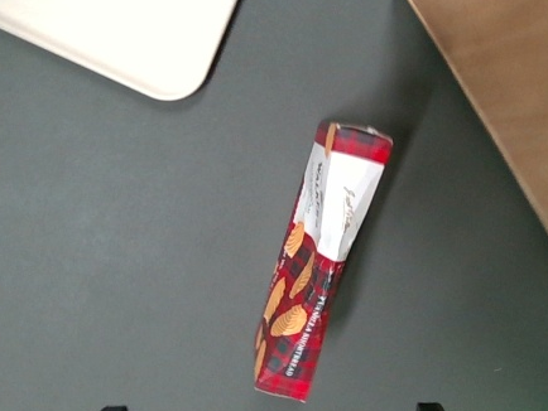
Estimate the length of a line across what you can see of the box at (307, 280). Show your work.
True span ≈ 21.1 cm
Edges: (270, 394), (359, 126)
Span in pixels = √((359 − 270)² + (394 − 126)²) = 282 px
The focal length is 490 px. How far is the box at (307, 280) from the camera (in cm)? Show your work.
Depth = focal length × true span ÷ span in pixels = 490 × 21.1 ÷ 282 = 36.7 cm
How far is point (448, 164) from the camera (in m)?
0.44
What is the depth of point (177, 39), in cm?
39.8
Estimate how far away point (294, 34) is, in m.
0.41
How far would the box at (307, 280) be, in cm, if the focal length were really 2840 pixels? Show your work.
Depth = focal length × true span ÷ span in pixels = 2840 × 21.1 ÷ 282 = 212.5 cm
